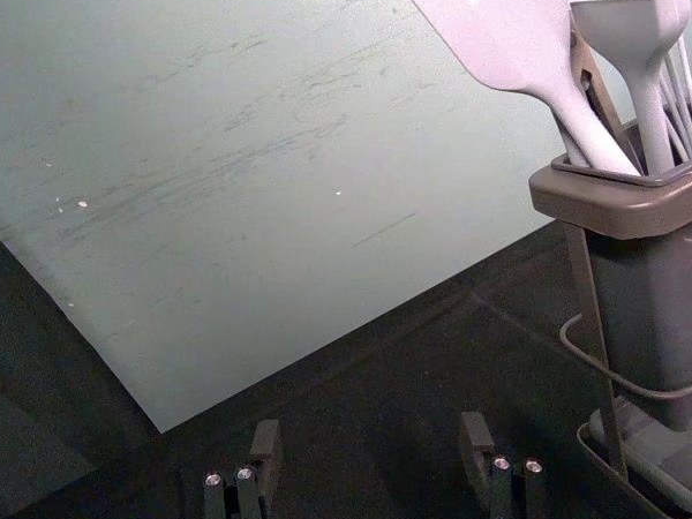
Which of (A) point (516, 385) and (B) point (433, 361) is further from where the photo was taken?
(B) point (433, 361)

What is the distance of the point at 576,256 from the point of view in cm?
17.4

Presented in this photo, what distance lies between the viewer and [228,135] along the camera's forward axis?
0.617 meters

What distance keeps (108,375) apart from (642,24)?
0.689 meters

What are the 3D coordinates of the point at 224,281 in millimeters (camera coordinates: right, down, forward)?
(-180, 33, 677)

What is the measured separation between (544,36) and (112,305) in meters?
0.642

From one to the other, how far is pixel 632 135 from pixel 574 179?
1.09 inches

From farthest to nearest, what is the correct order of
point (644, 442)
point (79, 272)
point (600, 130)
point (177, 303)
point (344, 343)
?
1. point (177, 303)
2. point (79, 272)
3. point (344, 343)
4. point (644, 442)
5. point (600, 130)

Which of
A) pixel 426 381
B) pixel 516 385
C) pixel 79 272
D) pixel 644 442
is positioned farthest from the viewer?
pixel 79 272

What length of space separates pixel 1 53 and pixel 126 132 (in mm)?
146

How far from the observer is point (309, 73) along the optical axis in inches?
24.58

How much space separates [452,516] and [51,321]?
538 mm

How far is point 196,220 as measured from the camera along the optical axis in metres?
0.638

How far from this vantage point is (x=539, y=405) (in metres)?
0.284

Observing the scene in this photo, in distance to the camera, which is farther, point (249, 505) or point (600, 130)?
point (600, 130)

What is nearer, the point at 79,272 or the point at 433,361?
the point at 433,361

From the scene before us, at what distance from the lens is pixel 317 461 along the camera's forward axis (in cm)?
30.9

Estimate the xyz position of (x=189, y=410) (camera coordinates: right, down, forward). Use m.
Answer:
(-0.244, 0.235, 0.713)

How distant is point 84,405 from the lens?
1.949 ft

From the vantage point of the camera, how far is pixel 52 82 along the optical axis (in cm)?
53.6

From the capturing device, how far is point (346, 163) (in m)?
0.682

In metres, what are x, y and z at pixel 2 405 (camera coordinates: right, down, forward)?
(-0.398, 0.169, 0.531)

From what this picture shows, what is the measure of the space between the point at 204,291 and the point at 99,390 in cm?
18.7
